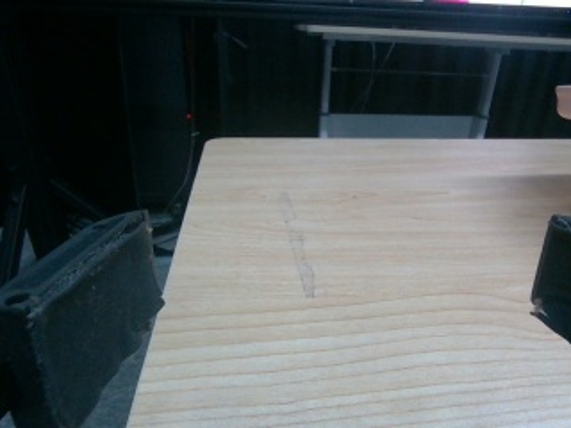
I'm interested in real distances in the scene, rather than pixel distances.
The direct distance between the spot at pixel x=404, y=84 and the spot at pixel x=236, y=329 works out to 1.362 metres.
From where the picture was taken, the spot at pixel x=289, y=225 is about 0.312 metres away.
Depth-wise, of the spot at pixel x=231, y=345 and the spot at pixel x=422, y=145, the nearer is the spot at pixel x=231, y=345.
